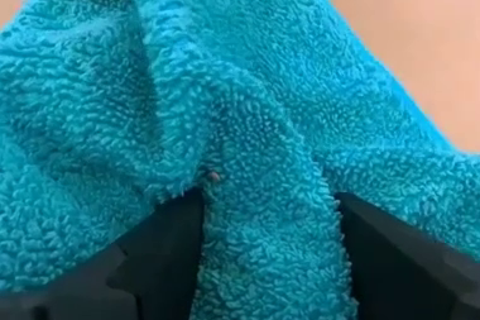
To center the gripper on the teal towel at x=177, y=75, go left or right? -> left
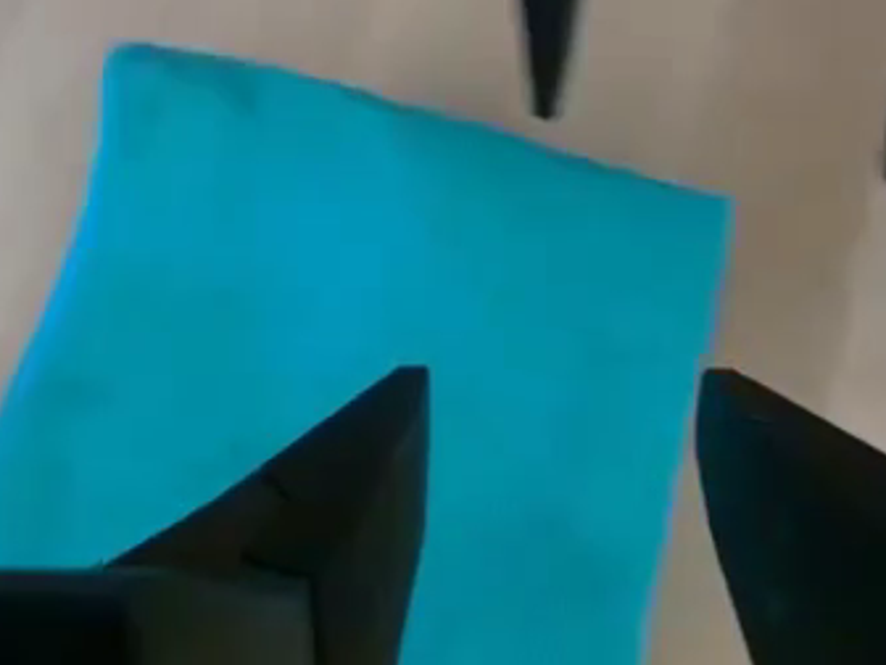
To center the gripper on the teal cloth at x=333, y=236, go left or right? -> left
